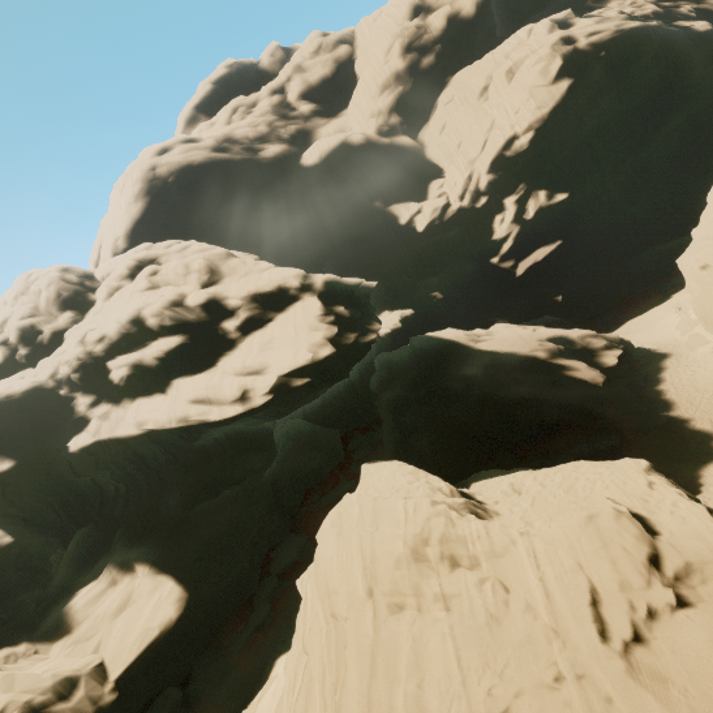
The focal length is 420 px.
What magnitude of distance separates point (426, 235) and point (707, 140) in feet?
127

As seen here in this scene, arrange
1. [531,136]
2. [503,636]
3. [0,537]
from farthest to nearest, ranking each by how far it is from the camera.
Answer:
[531,136], [0,537], [503,636]

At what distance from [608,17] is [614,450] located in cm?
6488

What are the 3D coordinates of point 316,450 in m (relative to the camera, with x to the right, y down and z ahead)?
(-4.03, 9.44, 41.74)

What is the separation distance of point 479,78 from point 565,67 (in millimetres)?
12060

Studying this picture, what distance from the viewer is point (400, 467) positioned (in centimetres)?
1961

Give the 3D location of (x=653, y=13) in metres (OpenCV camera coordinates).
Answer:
(44.45, -51.19, 62.58)

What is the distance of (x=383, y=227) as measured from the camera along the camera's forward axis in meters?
67.3

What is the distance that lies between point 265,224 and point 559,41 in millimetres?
50733

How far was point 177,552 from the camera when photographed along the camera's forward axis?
84.0ft

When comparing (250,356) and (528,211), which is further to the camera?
(528,211)

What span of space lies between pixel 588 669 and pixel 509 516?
18.3 ft

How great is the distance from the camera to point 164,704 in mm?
19307

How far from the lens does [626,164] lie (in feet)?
189

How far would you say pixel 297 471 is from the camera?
121 ft

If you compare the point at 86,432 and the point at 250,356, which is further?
the point at 86,432

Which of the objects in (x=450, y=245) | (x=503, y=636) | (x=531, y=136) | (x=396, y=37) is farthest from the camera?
(x=396, y=37)

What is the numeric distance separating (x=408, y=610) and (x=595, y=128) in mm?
66886

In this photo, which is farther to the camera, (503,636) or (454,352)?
(454,352)

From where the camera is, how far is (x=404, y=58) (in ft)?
238

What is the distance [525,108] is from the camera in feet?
183

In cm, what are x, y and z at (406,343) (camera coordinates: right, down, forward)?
(687, -175, 5759)

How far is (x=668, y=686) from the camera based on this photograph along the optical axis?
29.5 feet
